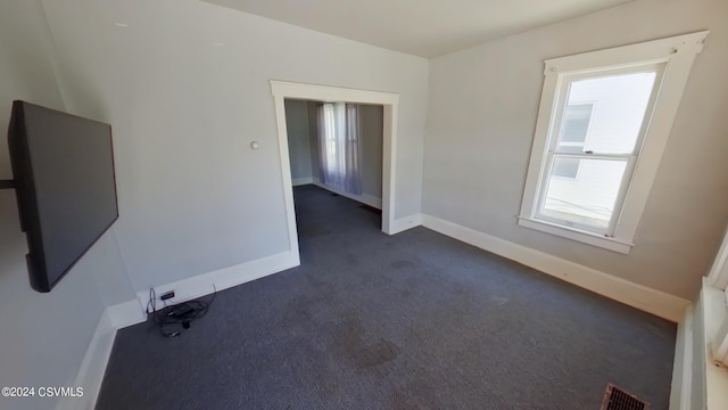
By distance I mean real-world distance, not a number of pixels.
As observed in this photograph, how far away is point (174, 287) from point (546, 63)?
13.1 ft

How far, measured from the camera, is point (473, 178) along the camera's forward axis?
3232 millimetres

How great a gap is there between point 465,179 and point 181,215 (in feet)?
10.3

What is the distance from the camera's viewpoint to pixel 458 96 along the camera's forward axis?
10.5 ft

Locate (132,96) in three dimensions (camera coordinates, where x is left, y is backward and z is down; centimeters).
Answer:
(168, -185, -79)

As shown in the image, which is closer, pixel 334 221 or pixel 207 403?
pixel 207 403

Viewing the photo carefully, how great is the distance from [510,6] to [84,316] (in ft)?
12.3

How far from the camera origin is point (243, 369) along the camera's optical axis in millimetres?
1681

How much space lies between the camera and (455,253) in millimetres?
3199

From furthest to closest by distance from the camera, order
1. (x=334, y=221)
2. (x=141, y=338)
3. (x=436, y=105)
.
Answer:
(x=334, y=221) → (x=436, y=105) → (x=141, y=338)

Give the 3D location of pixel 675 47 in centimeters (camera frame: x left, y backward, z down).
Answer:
(-220, -180, -111)

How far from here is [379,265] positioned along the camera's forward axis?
116 inches

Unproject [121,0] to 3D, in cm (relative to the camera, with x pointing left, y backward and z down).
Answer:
(163, -171, -137)

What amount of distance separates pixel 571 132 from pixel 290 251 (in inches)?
121

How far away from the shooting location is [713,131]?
5.74 ft

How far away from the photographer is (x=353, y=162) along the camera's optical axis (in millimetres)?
5168

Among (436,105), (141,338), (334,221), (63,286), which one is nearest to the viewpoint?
(63,286)

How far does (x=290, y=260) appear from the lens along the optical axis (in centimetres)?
289

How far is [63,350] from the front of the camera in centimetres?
134

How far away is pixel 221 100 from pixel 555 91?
302 centimetres

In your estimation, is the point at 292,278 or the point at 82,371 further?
the point at 292,278

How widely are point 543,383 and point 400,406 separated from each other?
904mm
